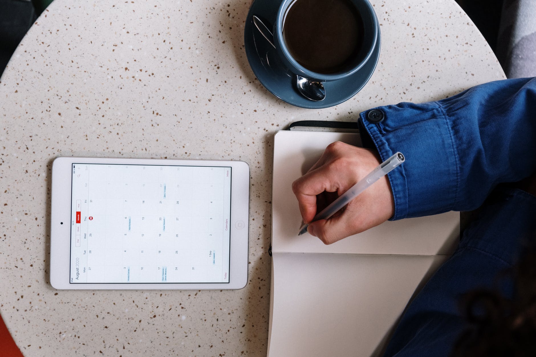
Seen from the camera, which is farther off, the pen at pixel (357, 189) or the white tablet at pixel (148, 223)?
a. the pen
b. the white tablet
b
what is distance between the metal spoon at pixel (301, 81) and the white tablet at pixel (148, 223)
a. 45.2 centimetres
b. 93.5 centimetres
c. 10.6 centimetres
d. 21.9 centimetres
d
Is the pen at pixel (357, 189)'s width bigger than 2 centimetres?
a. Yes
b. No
b
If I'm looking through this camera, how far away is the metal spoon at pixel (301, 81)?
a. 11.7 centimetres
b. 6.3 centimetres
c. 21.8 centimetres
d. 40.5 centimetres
d
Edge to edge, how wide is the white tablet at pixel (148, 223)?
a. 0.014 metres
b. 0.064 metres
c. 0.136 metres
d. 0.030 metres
c
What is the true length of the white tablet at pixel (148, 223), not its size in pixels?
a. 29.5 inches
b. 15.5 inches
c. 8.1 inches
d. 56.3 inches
c
